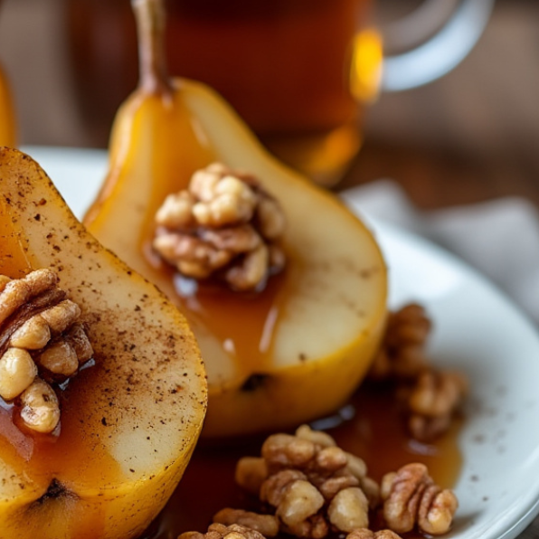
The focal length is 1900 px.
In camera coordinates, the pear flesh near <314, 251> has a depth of 43 centimeters.
